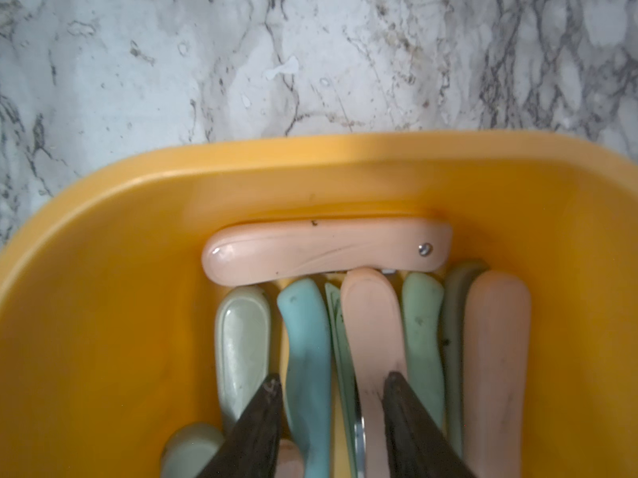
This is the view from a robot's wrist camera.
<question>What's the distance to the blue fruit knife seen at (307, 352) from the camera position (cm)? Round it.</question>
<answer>11 cm</answer>
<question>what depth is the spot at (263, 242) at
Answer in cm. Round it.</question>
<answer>10 cm</answer>
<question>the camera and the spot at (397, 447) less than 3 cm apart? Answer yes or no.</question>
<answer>No</answer>
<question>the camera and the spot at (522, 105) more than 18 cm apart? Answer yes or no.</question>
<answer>No</answer>
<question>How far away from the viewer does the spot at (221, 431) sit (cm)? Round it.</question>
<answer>11 cm</answer>
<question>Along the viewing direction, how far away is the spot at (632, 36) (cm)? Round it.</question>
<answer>12 cm</answer>
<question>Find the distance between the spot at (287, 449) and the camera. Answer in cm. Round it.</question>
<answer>10 cm</answer>
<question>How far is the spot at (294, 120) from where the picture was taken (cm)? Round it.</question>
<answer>12 cm</answer>
